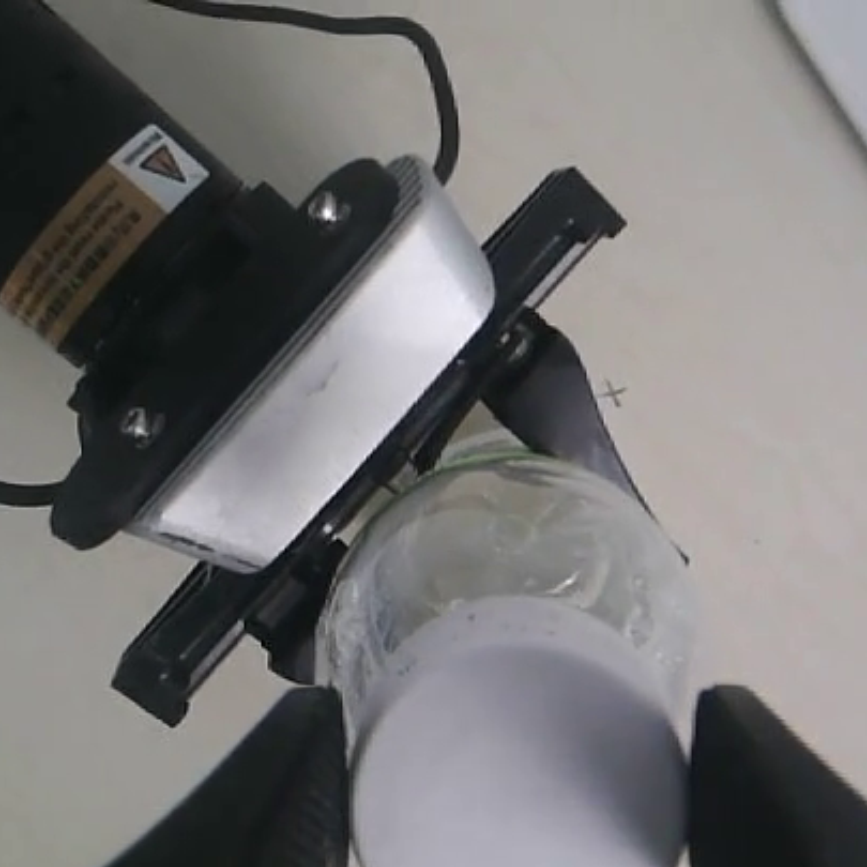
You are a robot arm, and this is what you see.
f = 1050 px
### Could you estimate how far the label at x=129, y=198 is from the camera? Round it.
It's about 21 centimetres away.

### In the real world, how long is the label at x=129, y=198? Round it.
I make the label at x=129, y=198 about 5 centimetres.

